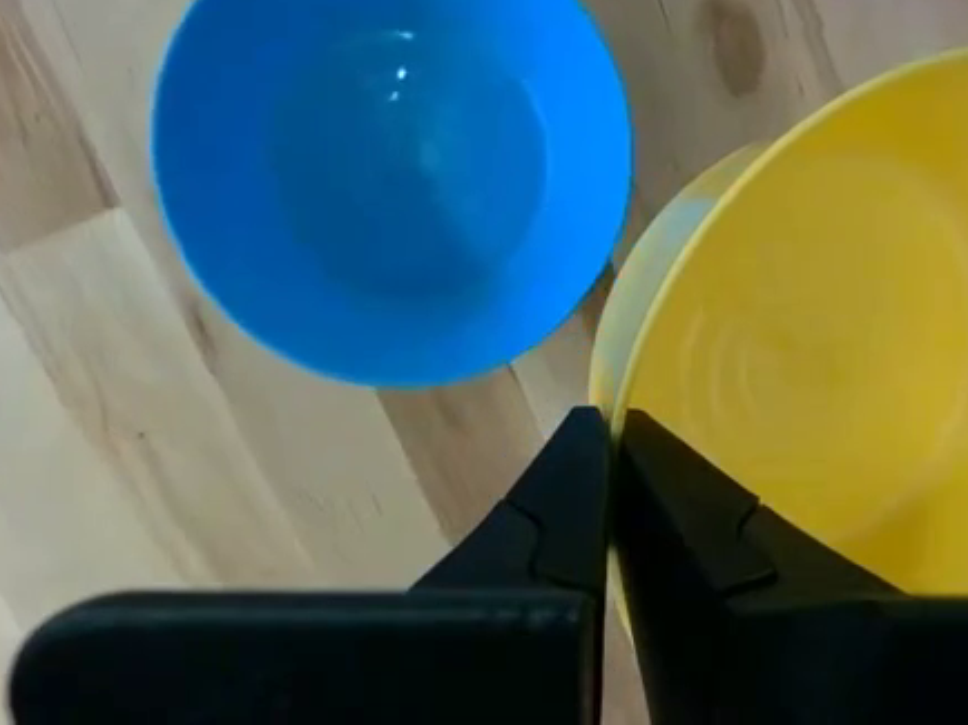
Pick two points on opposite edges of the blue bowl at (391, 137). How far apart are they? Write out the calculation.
True span: about 12.1 cm
Edge pixels: (155, 153), (630, 153)
Span in the image = 630 - 155 = 475 px
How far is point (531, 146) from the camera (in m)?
0.23
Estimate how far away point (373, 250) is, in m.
0.23
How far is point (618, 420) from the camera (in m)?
0.10
